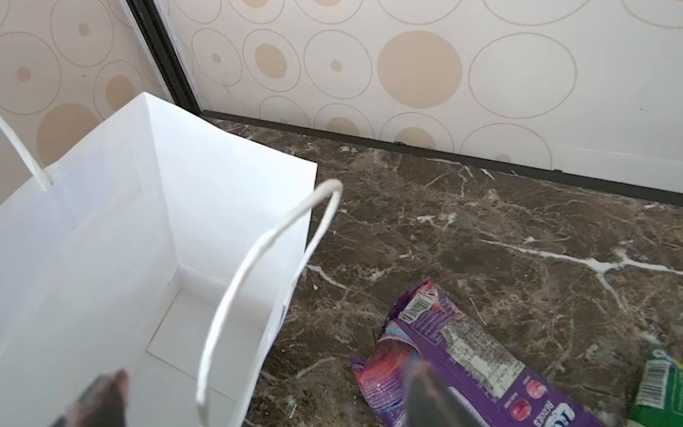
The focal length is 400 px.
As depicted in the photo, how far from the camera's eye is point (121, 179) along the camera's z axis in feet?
0.735

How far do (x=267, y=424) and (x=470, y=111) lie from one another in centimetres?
41.4

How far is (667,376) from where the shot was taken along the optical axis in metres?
0.352

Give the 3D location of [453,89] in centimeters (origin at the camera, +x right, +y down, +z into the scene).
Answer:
(13.5, -15.0, 52.3)

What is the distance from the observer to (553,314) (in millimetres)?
422

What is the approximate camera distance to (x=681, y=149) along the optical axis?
48.2 cm

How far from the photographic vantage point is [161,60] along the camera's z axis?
0.640 meters

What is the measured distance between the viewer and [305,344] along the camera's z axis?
1.382 ft

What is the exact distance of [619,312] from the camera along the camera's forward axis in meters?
0.418

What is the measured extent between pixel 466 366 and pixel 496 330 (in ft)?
0.237

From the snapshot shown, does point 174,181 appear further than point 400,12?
No

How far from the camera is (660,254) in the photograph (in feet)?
1.470

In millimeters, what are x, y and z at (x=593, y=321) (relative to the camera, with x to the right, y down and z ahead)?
(216, 85, 415)

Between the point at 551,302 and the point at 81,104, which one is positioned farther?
the point at 81,104

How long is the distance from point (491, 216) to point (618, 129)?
157 mm

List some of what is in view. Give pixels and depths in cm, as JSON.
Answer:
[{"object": "purple packet", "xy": [476, 377], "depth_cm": 35.6}]

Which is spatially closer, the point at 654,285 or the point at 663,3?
the point at 663,3

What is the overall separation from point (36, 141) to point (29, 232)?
43.1 centimetres
